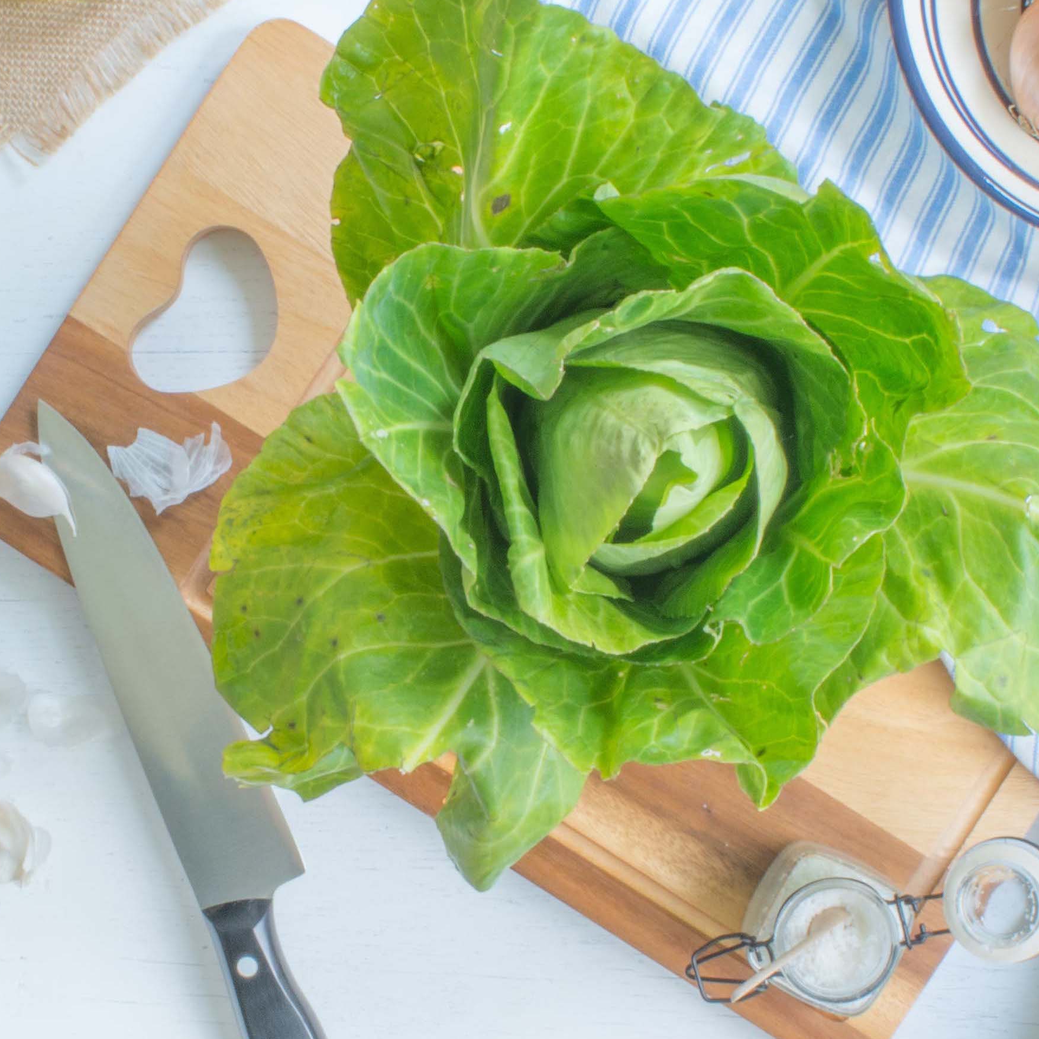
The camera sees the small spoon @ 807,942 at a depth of 762 mm.
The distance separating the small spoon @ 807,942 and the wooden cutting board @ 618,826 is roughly 95 mm.
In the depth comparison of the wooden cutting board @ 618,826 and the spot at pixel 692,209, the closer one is the spot at pixel 692,209.
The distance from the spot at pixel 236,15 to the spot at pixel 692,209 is 310 mm.
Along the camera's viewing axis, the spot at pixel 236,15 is 852 mm out.
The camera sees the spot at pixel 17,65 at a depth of 847 mm.
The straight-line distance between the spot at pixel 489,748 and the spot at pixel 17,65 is 367 mm.
